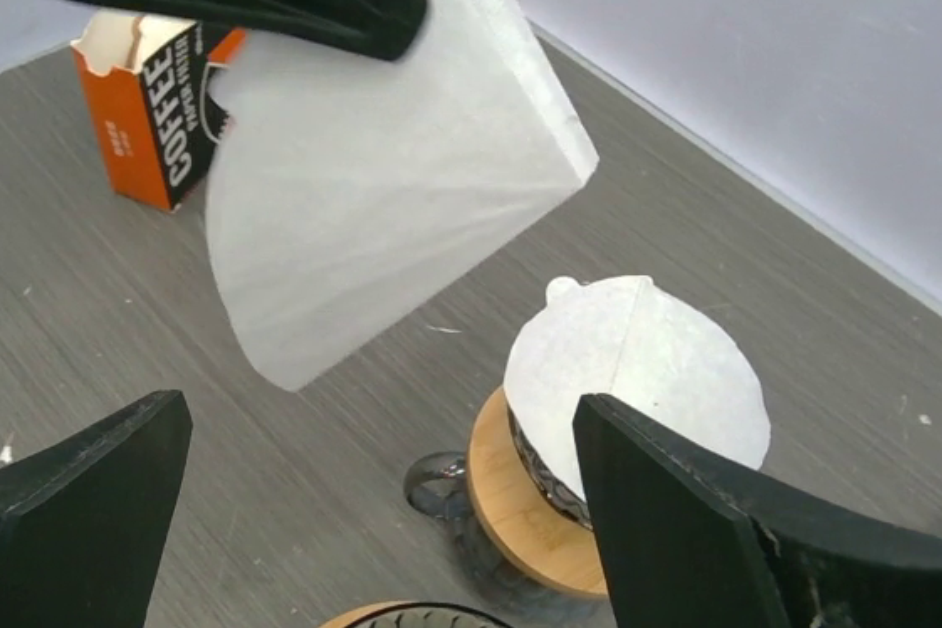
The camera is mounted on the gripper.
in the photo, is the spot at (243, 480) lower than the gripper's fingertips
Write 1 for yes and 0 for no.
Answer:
1
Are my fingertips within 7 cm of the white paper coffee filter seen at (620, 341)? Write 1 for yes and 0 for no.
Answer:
0
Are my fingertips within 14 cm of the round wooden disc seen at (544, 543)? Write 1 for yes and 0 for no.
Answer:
0
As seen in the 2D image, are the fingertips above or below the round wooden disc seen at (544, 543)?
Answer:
above
